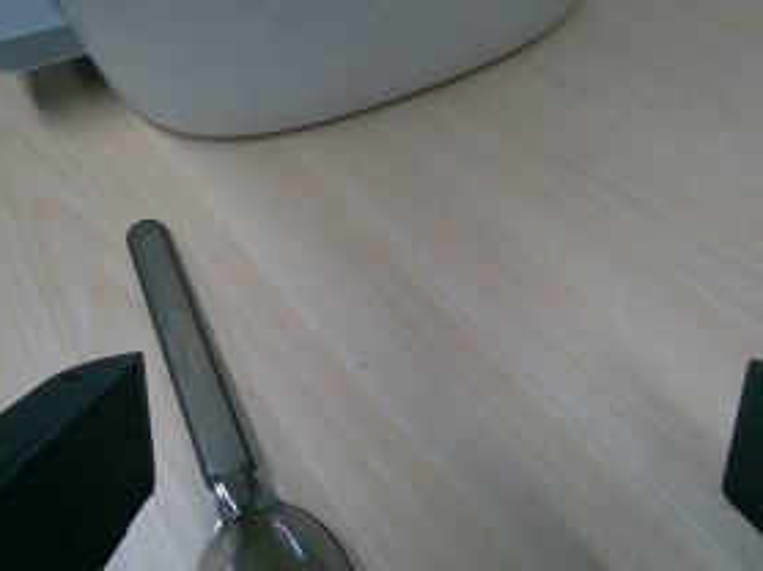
The handle at x=179, y=319 is roughly 12 millimeters across.
Looking through the camera, the handle at x=179, y=319 is about 148 millimeters away.
